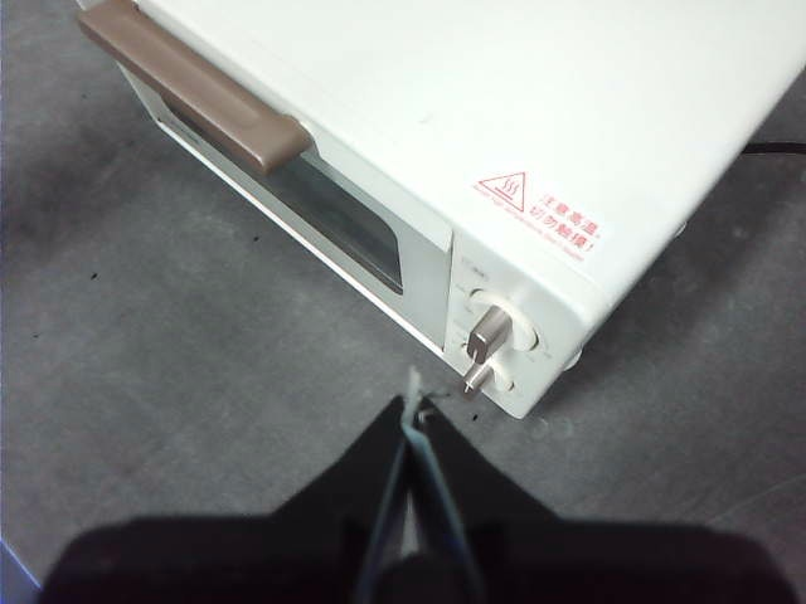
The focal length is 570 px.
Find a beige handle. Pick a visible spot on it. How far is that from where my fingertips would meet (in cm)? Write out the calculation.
Where the fingertips would meet: pixel (412, 409), depth ~ 13.4 cm
Beige handle: pixel (261, 137), depth ~ 24.8 cm
Ahead = object depth - fingertip depth = 24.8 - 13.4 = 11.4 cm
Right of the fingertips ~ -6.6 cm
Down from the fingertips ~ -9.7 cm
Total distance = sqrt(ahead**2 + right**2 + down**2) = sqrt(11.4**2 + (-6.6)**2 + (-9.7)**2) = 16.4 cm
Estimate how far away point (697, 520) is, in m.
0.36
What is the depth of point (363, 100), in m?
0.24
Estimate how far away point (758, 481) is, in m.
0.37
